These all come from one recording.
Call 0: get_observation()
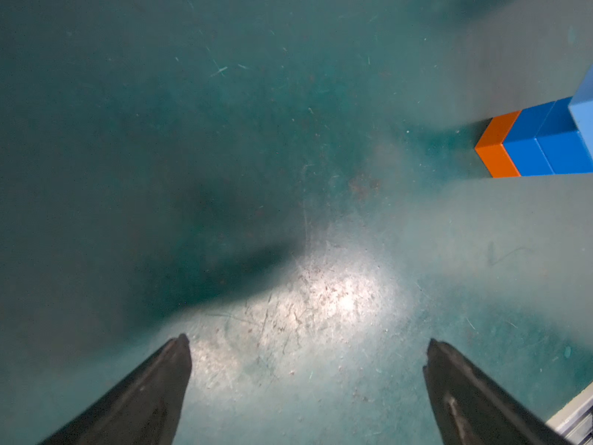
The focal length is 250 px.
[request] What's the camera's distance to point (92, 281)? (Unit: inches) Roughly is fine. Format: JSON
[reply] {"result_in": 4}
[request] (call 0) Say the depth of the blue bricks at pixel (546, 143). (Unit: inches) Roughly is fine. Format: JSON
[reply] {"result_in": 5}
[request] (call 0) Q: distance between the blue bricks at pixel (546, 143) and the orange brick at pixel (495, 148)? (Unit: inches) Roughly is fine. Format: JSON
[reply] {"result_in": 1}
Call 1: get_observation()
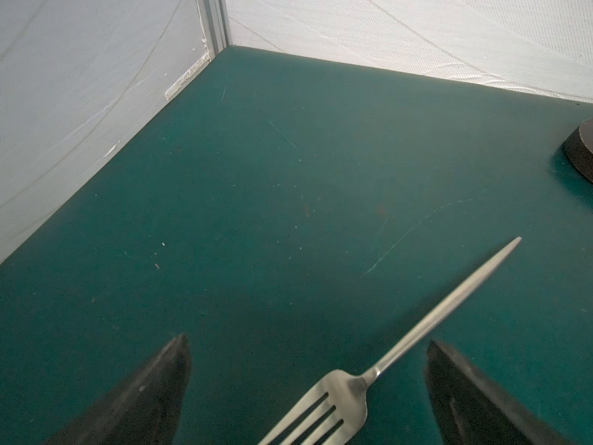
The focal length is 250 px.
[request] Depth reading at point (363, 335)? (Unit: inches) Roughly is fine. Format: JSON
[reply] {"result_in": 6}
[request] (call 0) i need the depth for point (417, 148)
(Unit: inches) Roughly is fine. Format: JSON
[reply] {"result_in": 6}
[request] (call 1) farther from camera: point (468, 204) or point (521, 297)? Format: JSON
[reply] {"result": "point (468, 204)"}
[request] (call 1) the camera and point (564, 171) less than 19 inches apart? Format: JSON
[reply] {"result": true}
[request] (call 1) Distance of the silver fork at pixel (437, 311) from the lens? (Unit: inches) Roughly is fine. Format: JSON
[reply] {"result_in": 6}
